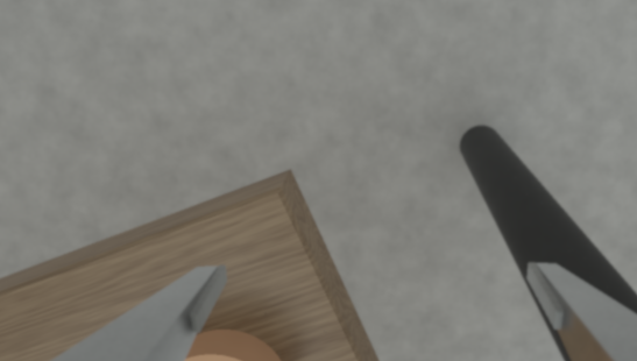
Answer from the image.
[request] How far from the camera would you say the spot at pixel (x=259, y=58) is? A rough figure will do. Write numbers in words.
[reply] One hundred three centimetres
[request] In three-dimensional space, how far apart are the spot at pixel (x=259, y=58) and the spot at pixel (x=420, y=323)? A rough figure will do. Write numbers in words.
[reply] Seventy-one centimetres
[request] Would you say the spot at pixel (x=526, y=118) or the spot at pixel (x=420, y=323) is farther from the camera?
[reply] The spot at pixel (x=420, y=323)
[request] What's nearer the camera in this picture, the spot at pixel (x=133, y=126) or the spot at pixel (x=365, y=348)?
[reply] The spot at pixel (x=365, y=348)
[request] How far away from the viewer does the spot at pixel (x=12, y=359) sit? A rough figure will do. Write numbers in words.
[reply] Twenty-nine centimetres
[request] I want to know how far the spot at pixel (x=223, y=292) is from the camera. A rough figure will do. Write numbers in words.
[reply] Twenty-six centimetres
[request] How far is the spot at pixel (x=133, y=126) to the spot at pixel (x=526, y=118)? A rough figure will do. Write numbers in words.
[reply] Eighty-four centimetres
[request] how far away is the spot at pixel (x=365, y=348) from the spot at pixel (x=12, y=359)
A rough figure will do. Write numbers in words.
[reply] Eighteen centimetres
